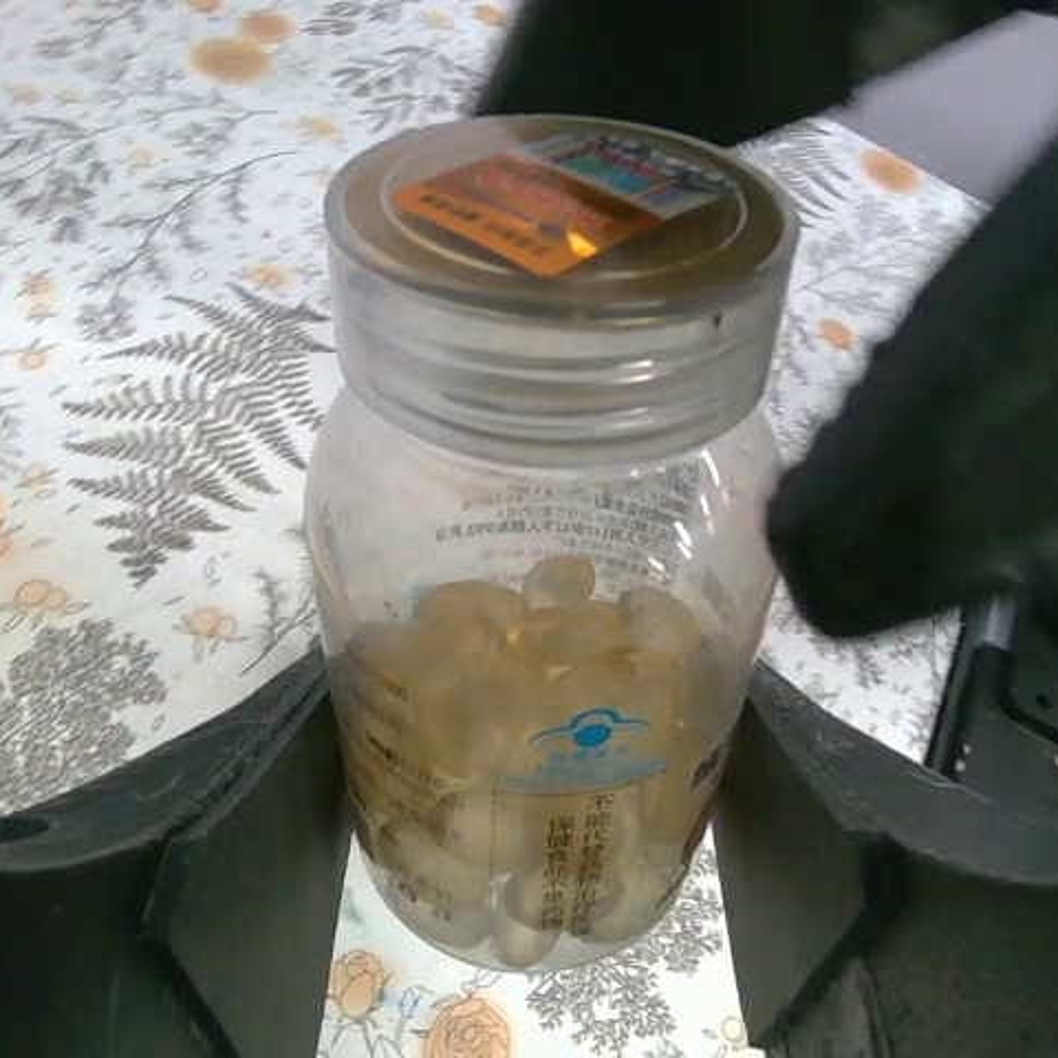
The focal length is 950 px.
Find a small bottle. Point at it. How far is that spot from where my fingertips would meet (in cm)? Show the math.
Where the fingertips would meet: at (532, 658), depth ≈ 14.9 cm
Small bottle: at (543, 549), depth ≈ 7.8 cm
Ahead = object depth - fingertip depth = 7.8 - 14.9 = -7.1 cm
Right of the fingertips ≈ 0.2 cm
Down from the fingertips ≈ -1.8 cm
Straight-line distance = √(ahead² + right² + down²) = √((-7.1)² + 0.2² + (-1.8)²) = 7.3 cm
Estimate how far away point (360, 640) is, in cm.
8.9
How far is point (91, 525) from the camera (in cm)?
35.3
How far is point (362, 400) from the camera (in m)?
0.077
